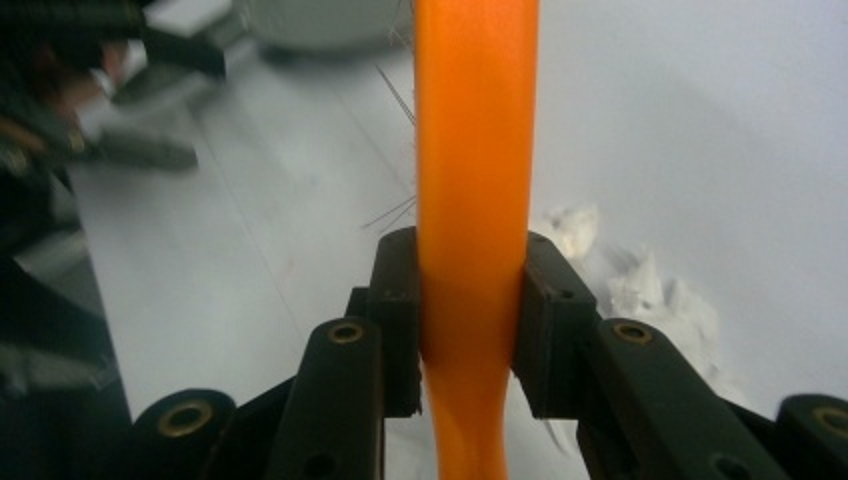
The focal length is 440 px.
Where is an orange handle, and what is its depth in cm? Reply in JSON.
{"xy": [475, 35], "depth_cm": 7.6}
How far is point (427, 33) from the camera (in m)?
0.08
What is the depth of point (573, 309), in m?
0.07
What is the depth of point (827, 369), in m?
0.17
